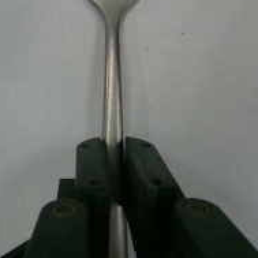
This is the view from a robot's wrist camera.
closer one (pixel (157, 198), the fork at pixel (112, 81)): pixel (157, 198)
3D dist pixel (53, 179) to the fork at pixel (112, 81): 4 cm
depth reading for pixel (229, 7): 12 cm
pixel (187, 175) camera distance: 12 cm
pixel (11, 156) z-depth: 11 cm
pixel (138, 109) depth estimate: 12 cm
